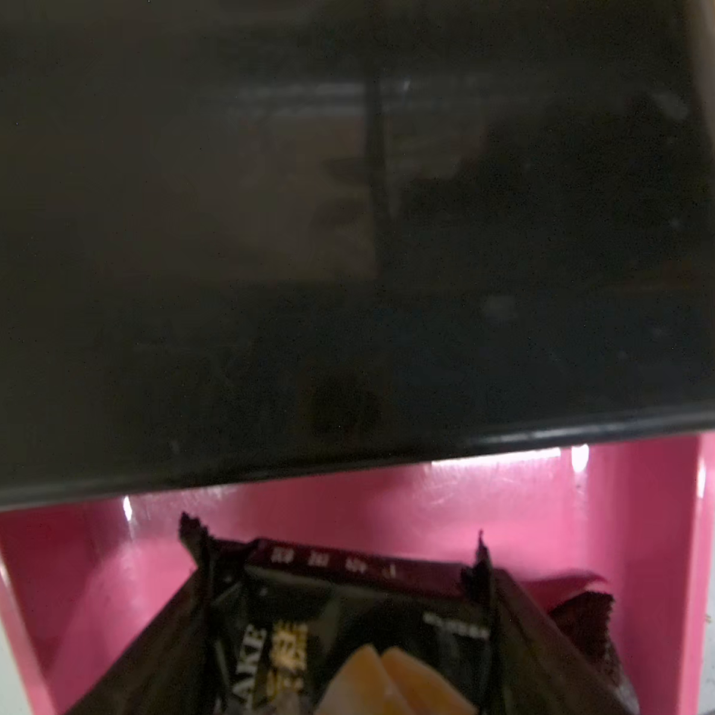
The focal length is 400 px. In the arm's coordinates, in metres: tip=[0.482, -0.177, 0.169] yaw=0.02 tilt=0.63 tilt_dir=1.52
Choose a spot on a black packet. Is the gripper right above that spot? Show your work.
Black packet: pixel (300, 633)
Spot straight below the gripper: (353, 588)
Error right in the picture ≈ -0.011 m
Error up in the picture ≈ -0.001 m
Picture right, in the arm's axes = (cos(yaw), sin(yaw)) = (cos(0.02), sin(0.02)) = (1.000, 0.020)
Picture up, in the arm's axes = (-sin(yaw), cos(yaw)) = (-0.020, 1.000)
Move = error right * picture right + error up * picture up = -0.011 * (1.000, 0.020) + (-0.001) * (-0.020, 1.000) = (-0.011, -0.001) m
Goal = tip + move = (0.482, -0.177) + (-0.011, -0.001) = (0.471, -0.178) m
Length of the move = sqrt((-0.011)^2 + (-0.001)^2) = 0.011 m
Lined up (within 0.02 m)? 0.011 < 0.02, so yes
